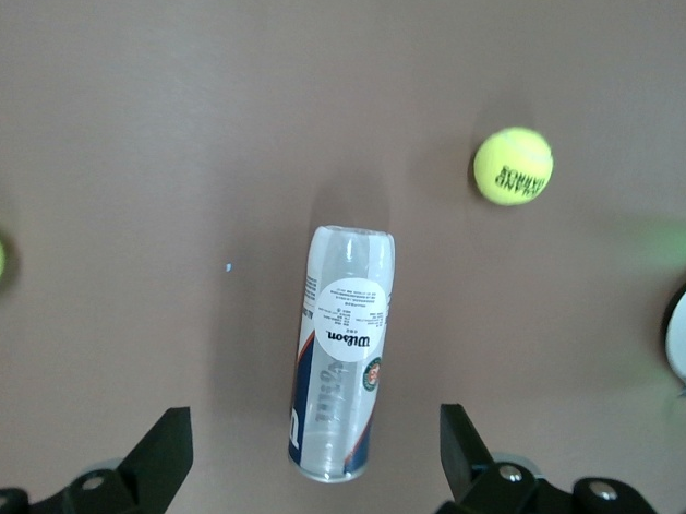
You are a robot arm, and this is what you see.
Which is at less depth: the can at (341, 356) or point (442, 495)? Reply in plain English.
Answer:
The can at (341, 356) is nearer the lens.
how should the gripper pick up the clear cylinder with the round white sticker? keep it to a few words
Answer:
grip gently across its sides
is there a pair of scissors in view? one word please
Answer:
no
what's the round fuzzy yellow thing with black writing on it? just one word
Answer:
ball
